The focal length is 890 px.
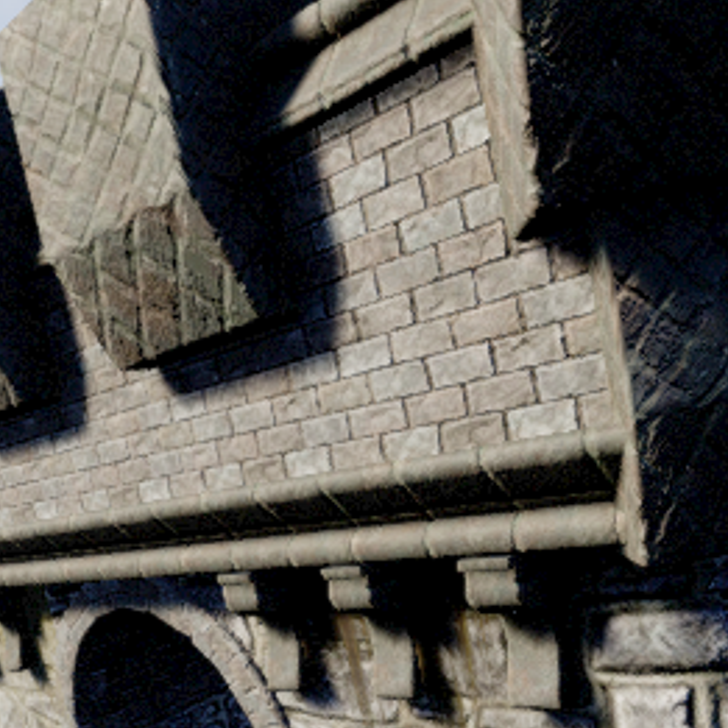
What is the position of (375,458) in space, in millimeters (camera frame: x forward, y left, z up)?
(4384, -63, -479)

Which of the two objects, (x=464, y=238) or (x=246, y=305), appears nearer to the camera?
(x=464, y=238)

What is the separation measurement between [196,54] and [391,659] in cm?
319

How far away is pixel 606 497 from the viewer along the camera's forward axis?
3.63 m

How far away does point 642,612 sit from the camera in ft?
12.8

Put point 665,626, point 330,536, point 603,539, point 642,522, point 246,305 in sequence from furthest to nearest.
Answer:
point 330,536
point 246,305
point 665,626
point 603,539
point 642,522

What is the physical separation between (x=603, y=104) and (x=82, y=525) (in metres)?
4.69

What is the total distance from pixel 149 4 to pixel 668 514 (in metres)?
3.17

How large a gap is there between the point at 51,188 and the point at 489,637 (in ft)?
10.8

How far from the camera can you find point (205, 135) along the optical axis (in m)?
4.49

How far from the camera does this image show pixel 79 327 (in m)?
6.15

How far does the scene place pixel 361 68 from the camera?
4.11m

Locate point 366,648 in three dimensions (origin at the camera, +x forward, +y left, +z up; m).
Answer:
(5.25, -0.01, -1.73)

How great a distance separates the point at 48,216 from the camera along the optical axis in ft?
17.2

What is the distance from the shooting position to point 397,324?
4.21 metres

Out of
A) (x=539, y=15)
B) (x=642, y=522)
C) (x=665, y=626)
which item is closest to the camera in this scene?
(x=539, y=15)

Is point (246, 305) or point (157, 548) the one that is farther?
point (157, 548)

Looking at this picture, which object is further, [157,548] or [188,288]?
[157,548]

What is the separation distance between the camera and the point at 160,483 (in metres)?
5.73

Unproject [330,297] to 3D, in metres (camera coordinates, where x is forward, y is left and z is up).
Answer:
(4.50, 0.14, 0.29)

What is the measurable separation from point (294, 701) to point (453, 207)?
11.7 feet

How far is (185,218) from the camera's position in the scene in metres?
4.48

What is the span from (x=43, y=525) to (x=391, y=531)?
11.0ft
